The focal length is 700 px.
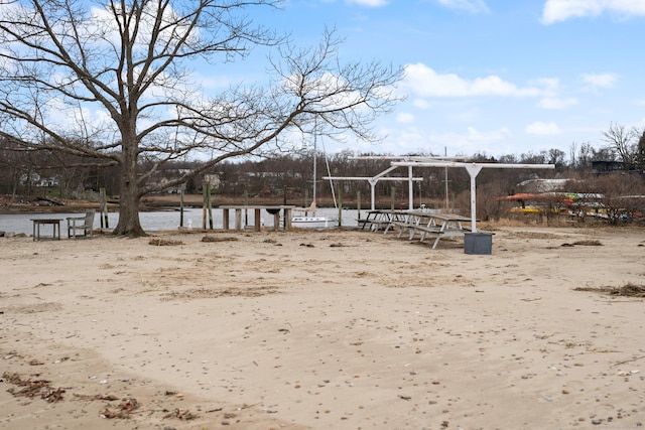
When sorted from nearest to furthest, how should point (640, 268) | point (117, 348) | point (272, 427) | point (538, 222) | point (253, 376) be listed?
point (272, 427) → point (253, 376) → point (117, 348) → point (640, 268) → point (538, 222)

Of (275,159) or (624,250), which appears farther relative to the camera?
(275,159)

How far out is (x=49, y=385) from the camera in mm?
5379

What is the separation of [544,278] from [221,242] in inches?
439

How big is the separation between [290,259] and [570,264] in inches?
222

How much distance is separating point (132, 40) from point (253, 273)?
12.8 metres

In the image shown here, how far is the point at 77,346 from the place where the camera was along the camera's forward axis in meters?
6.51

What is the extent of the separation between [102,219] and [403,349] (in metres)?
29.0

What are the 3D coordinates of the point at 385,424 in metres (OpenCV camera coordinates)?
(0.39, 1.30, 4.31)

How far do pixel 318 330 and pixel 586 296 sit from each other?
380 cm

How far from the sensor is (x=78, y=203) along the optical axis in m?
79.1

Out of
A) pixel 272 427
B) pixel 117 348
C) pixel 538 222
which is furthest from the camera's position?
pixel 538 222

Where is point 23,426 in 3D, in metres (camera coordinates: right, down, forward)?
(-1.95, 1.38, 4.53)

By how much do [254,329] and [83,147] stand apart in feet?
55.5

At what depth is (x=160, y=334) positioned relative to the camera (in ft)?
22.7

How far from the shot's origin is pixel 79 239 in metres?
21.4

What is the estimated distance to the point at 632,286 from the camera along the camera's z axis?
879cm

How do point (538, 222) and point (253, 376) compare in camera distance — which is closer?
point (253, 376)

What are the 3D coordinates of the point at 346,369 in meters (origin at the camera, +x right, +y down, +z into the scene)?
(0.19, 1.21, 5.48)

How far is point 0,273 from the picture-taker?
1184 centimetres

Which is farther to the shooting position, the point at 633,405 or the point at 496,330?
the point at 496,330

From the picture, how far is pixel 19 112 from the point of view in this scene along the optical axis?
66.4 feet

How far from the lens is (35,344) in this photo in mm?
6613
